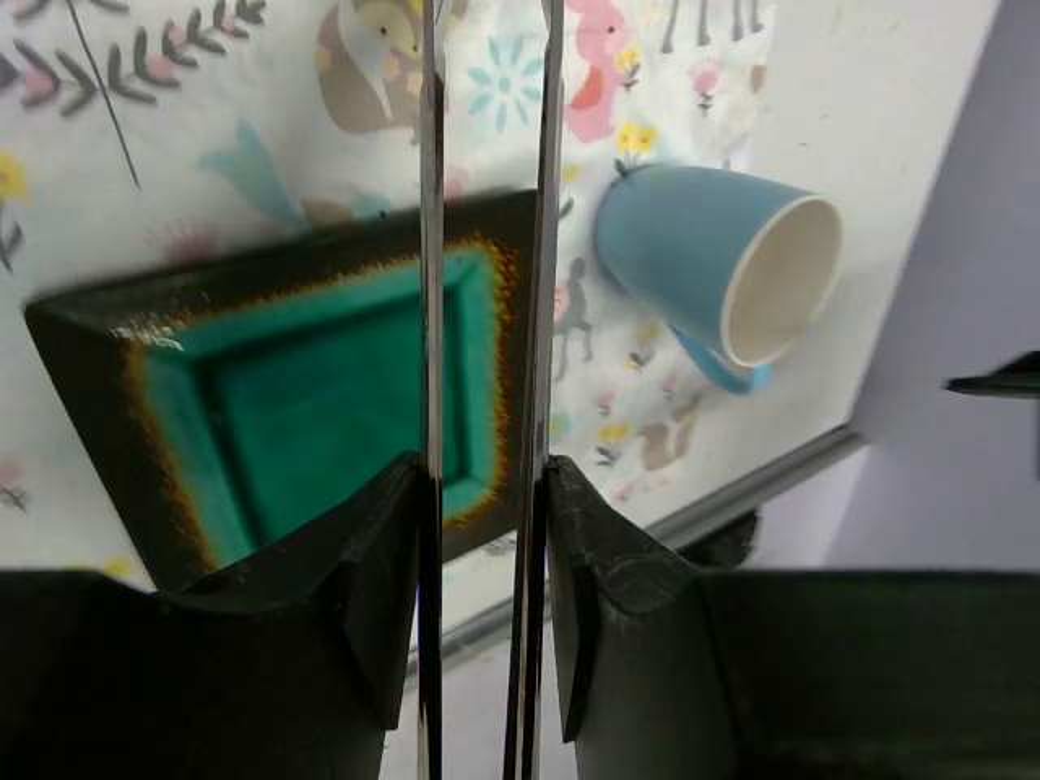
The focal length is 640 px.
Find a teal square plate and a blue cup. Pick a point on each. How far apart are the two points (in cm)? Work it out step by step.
Teal square plate: pixel (72, 376), depth ~ 22.1 cm
Blue cup: pixel (715, 260), depth ~ 27.4 cm
Difference across the image ~ 24.7 cm
Depth difference = 27.4 - 22.1 = 5.3 cm
Straight-line distance = sqrt(difference across the image**2 + depth difference**2) = sqrt(24.7**2 + 5.3**2) = 25.3 cm
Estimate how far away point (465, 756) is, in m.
0.56
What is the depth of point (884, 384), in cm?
66.5
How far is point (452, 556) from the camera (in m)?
0.38
